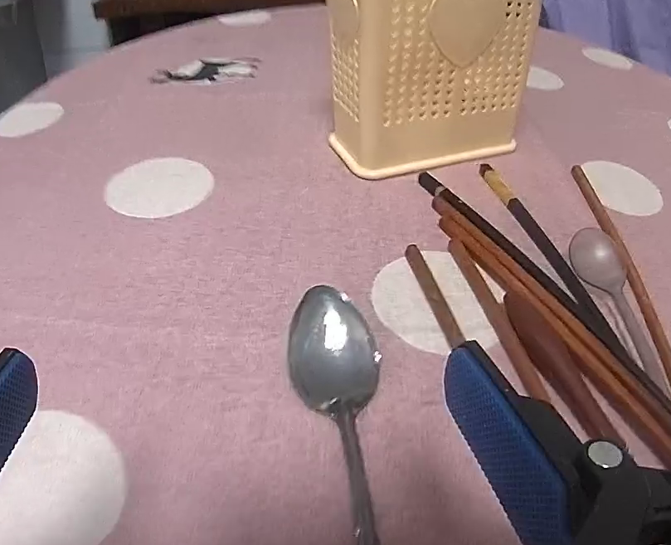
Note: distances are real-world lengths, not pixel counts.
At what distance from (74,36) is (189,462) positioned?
1003 millimetres

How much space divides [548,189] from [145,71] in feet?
1.300

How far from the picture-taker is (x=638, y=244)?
0.280m

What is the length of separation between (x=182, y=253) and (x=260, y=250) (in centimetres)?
4.2

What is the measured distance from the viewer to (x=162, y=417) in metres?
0.189

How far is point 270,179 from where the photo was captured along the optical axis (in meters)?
0.318

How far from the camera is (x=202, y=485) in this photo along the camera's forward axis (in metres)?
0.170

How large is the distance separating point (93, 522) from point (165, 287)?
0.408 ft

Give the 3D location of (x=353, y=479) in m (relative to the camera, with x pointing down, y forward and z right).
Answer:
(0.076, 0.176, 0.009)

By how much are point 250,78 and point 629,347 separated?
38.7cm

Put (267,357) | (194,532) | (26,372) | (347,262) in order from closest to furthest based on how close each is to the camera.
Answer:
(26,372) < (194,532) < (267,357) < (347,262)

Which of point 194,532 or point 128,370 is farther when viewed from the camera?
point 128,370

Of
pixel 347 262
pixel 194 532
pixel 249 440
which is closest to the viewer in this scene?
pixel 194 532

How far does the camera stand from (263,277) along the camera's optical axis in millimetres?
253

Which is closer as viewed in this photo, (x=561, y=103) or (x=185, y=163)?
(x=185, y=163)

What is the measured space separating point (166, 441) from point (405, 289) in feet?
0.434

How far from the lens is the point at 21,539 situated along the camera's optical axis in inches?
5.51

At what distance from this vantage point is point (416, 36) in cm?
26.3

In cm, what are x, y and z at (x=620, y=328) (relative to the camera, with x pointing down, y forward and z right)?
(3.3, 23.0, 14.7)

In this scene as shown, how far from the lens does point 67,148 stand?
34.3 centimetres

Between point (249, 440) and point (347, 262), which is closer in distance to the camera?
point (249, 440)

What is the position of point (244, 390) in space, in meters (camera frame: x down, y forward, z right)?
(0.049, 0.203, -0.036)

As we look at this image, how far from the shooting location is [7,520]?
0.144 metres
